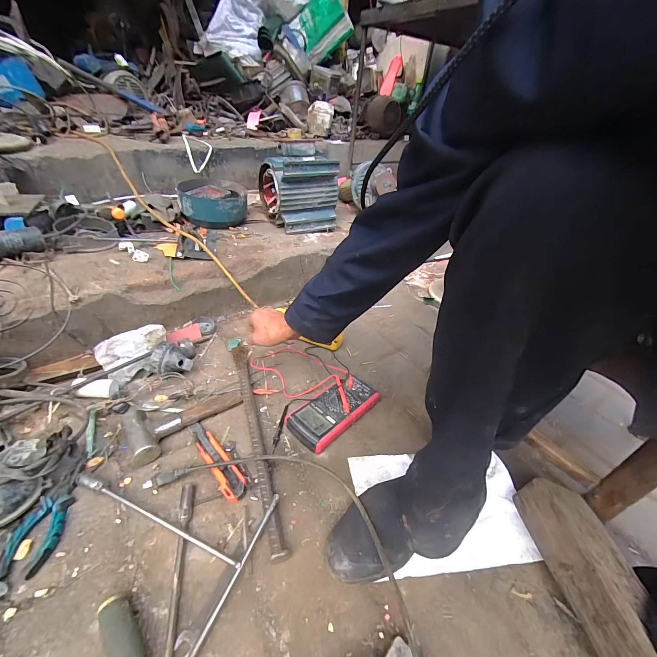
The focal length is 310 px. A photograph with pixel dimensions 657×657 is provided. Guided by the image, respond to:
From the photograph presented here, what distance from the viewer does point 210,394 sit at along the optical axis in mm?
636

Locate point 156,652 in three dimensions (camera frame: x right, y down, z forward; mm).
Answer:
(-189, 355, 345)

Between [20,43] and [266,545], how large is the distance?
1935mm

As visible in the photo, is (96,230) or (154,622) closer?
(154,622)

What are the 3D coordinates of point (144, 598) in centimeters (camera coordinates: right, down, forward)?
(-22.2, 32.6, 38.0)

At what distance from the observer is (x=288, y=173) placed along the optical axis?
0.88m

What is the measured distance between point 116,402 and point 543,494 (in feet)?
2.36

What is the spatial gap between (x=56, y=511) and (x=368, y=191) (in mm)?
1124

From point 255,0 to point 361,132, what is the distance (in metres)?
0.96

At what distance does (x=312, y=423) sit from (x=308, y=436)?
0.089 feet

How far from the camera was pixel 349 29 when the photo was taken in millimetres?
1648

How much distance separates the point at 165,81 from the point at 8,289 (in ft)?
7.03

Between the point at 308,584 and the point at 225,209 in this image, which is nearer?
the point at 308,584

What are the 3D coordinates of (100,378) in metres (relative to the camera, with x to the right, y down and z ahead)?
(-0.444, 0.097, 0.612)

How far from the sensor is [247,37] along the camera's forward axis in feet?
5.74

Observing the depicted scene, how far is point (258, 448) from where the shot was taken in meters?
0.53

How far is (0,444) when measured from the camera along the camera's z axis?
50.4cm

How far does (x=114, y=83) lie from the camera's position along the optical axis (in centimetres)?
139.7

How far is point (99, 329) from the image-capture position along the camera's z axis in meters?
0.69

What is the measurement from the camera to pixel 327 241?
1005 millimetres

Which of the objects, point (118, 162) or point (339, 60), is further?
point (339, 60)

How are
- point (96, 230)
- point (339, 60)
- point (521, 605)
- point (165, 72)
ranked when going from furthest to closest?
1. point (165, 72)
2. point (339, 60)
3. point (96, 230)
4. point (521, 605)

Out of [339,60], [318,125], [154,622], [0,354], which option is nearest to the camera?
[154,622]
